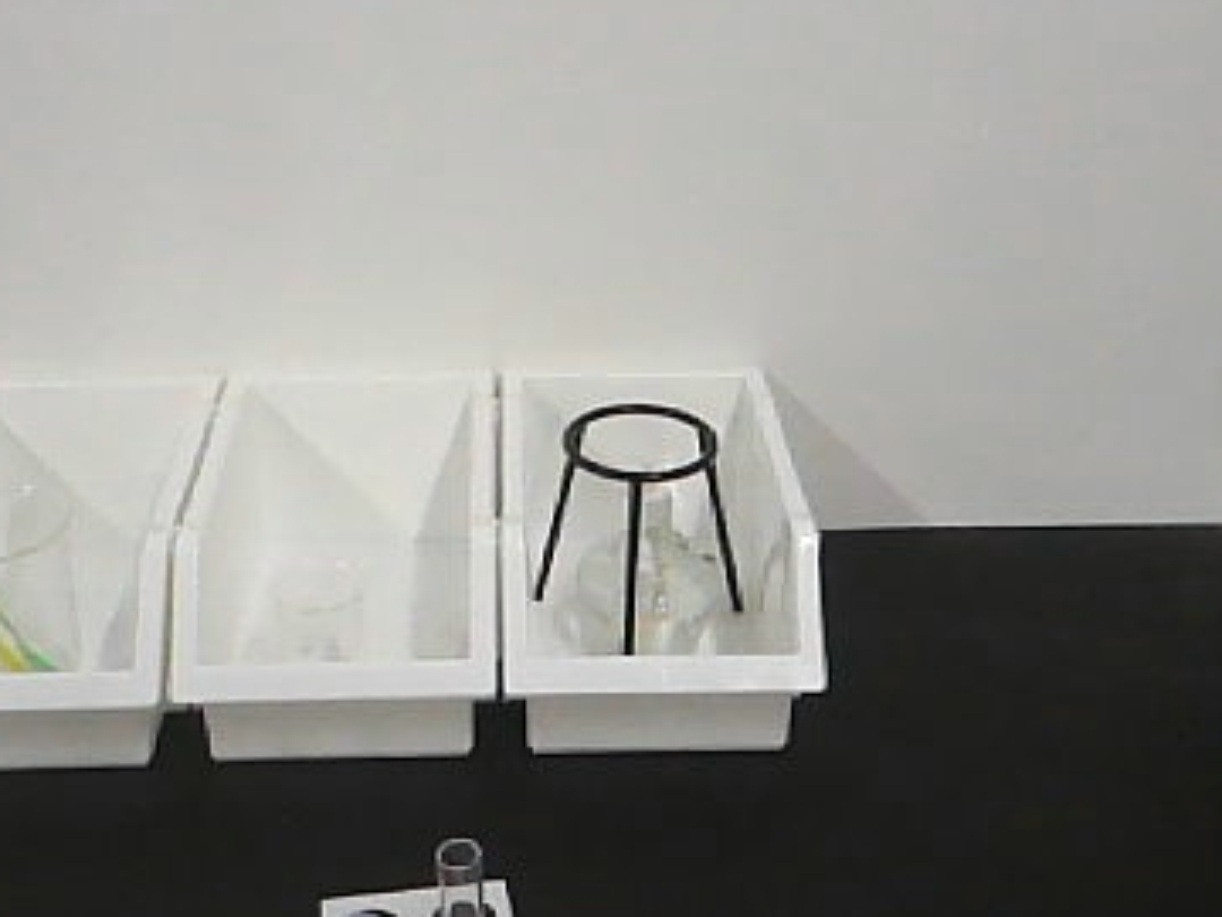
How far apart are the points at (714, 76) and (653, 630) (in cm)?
30.4
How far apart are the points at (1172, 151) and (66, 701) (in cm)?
66.5
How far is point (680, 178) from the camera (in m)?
0.938
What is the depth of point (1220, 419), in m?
1.019
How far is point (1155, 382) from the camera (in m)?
1.006
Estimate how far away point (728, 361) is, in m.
0.979
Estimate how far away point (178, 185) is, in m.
0.924
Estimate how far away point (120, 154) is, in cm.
91.7
